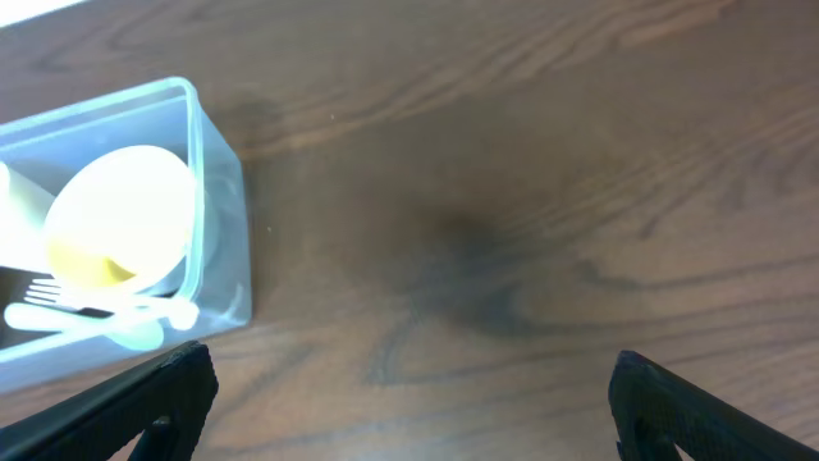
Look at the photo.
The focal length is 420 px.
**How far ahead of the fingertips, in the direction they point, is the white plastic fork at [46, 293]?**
Approximately 0.230 metres.

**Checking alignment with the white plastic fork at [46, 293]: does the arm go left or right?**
Pretty sure it's left.

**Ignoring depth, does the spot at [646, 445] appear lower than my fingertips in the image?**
Yes.

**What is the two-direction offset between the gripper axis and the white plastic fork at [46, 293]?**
Move the gripper 0.316 metres left and 0.130 metres down.

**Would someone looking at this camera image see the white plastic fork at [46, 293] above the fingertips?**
Yes.

